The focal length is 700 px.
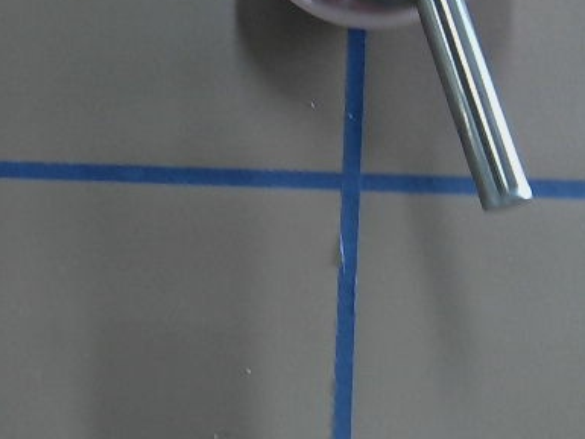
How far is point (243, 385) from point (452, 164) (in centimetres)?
16.4

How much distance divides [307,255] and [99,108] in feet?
0.471

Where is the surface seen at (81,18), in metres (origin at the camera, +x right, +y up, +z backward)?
(-0.120, 0.114, -0.396)

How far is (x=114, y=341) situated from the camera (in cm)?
38.4

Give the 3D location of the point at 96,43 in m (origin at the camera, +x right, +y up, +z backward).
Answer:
(-0.111, 0.100, -0.395)

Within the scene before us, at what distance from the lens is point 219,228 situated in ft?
1.265

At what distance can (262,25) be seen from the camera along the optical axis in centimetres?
39.2

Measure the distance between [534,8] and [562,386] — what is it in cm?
20.3

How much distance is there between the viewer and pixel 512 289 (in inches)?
14.88

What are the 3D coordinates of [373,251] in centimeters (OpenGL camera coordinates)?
(4.3, -1.7, -38.2)

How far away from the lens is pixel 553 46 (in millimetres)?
385

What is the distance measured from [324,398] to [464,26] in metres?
0.204

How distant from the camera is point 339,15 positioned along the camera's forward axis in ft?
1.112

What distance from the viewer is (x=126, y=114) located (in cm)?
39.2

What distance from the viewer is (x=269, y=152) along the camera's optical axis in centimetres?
38.7

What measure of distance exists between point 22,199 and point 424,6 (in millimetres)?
242

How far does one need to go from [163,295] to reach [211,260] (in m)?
0.033

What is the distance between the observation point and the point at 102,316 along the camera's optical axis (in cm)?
38.5
